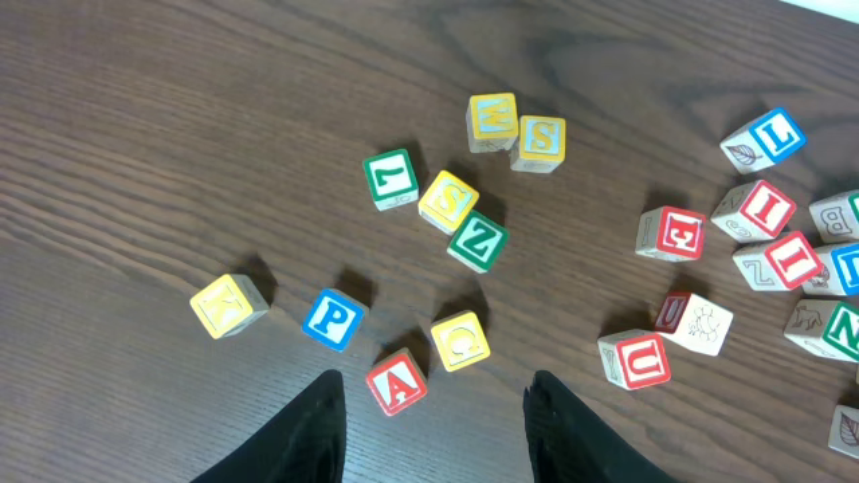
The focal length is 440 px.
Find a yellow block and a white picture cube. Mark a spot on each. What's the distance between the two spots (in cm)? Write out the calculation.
Yellow block: pixel (458, 333), depth ≈ 27.3 cm
White picture cube: pixel (753, 213), depth ≈ 28.5 cm
Gap in the image plane ≈ 21.0 cm
Depth gap = 28.5 - 27.3 = 1.2 cm
Distance = √(gap in the image plane² + depth gap²) = √(21.0² + 1.2²) = 21.0 cm
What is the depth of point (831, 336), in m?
0.277
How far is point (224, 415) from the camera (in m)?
0.294
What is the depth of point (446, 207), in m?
0.282
